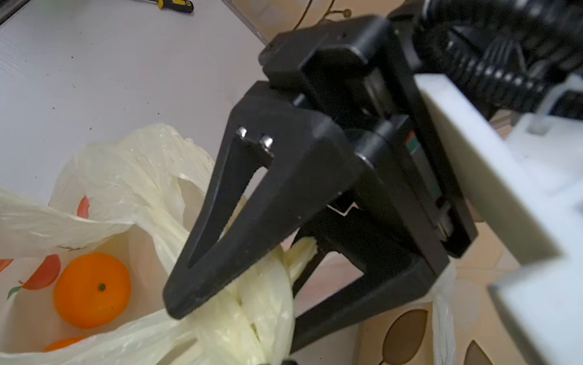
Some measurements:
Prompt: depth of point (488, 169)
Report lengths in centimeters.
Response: The depth is 8.4 cm.

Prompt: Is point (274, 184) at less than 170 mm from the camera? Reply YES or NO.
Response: YES

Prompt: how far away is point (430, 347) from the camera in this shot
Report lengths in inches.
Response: The depth is 22.6 in.

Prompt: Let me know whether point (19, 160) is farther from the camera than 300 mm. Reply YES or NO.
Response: YES

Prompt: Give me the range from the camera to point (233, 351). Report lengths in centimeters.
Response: Maybe 11.4 cm.

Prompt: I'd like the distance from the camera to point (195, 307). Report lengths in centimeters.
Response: Approximately 11.3 cm.

